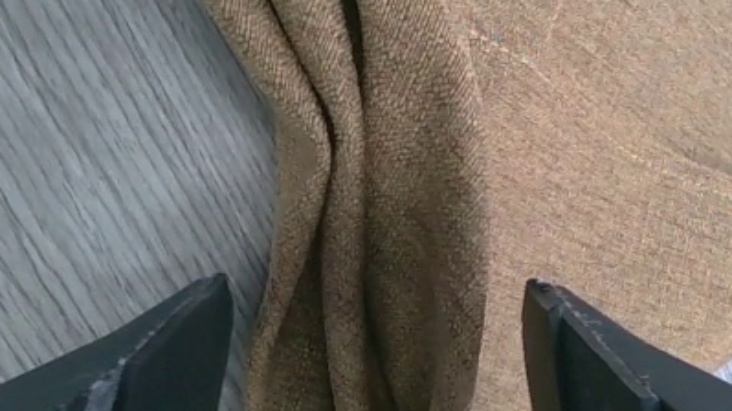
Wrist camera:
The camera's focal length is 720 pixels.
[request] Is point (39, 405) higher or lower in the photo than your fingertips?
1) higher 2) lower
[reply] 2
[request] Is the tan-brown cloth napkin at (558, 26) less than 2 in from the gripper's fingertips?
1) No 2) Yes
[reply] 1
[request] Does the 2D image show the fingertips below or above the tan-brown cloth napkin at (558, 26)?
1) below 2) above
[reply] 1
